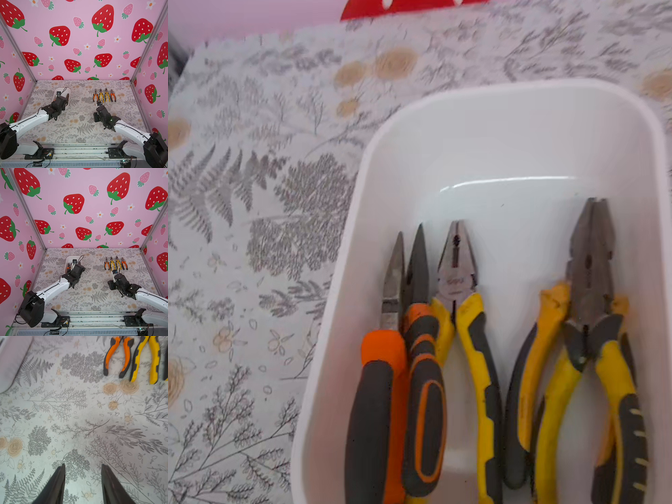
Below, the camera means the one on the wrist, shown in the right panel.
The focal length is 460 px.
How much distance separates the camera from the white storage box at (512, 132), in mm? ~287 mm
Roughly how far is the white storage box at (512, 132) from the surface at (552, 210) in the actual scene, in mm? ~53 mm
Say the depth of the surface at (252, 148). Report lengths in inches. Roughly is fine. ~17 in
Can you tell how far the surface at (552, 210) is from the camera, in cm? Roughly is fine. ~30 cm
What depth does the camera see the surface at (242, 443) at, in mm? ~285 mm
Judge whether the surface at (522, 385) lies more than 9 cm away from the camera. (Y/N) Y
